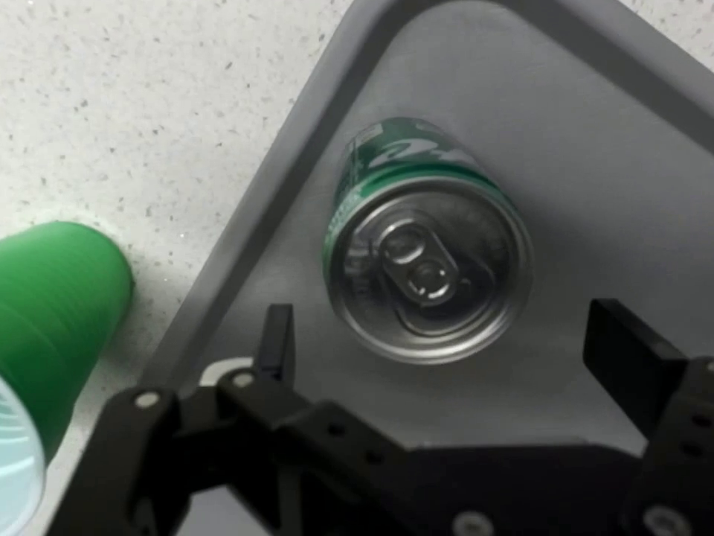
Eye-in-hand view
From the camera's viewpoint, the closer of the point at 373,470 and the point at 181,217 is the point at 373,470.
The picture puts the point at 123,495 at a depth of 8 cm.
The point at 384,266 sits 14 cm from the camera.
